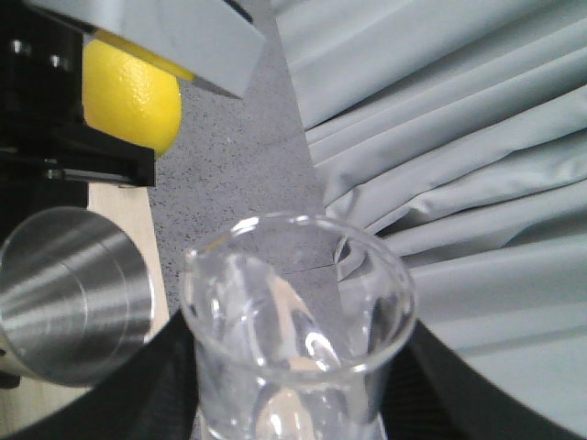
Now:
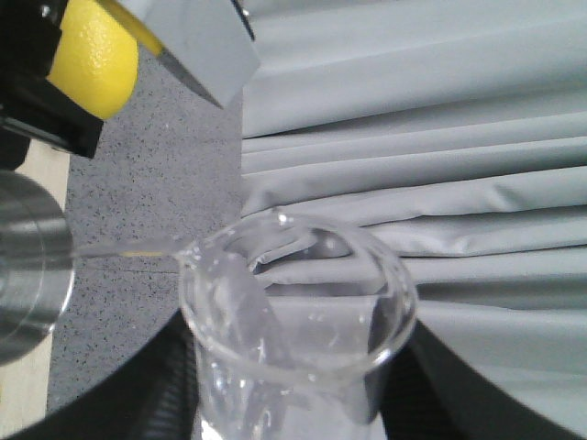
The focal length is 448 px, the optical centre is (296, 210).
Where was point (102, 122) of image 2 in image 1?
[153, 150]
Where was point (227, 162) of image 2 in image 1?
[296, 158]
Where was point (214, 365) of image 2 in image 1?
moved
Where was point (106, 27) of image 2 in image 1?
[140, 64]
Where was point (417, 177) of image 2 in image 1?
[497, 112]
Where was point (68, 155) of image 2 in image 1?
[145, 191]
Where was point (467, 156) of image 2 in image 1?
[547, 72]
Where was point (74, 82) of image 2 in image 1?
[127, 123]
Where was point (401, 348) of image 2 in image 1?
on the gripper
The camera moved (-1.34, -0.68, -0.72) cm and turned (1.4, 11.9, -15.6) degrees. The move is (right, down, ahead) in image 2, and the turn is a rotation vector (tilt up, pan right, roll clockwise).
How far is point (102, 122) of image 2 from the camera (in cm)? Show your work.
Same point in image 1: (153, 150)
Lens distortion: small
Corrected for the turn = (153, 150) rotated by (-1.4, -11.9, 15.6) degrees = (66, 104)
Parallax in x = 66 − 102 = -36 px
Pixels from centre = 66 − 296 = -230 px
Depth = (focal length × move right − pixels from centre × move ahead) ÷ parallax = (448 × (-1.34) − (-230) × (-0.72)) ÷ (-36) = (-600.32 − 165.6) ÷ (-36) = -765.92 ÷ (-36) = 21.3 cm
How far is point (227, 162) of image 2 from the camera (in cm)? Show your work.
Same point in image 1: (296, 158)
Lens distortion: small
Corrected for the turn = (296, 158) rotated by (-1.4, -11.9, 15.6) degrees = (216, 157)
Parallax in x = 216 − 227 = -11 px
Pixels from centre = 216 − 296 = -80 px
Depth = (focal length × move right − pixels from centre × move ahead) ÷ parallax = (448 × (-1.34) − (-80) × (-0.72)) ÷ (-11) = (-600.32 − 57.6) ÷ (-11) = -657.92 ÷ (-11) = 59.8 cm
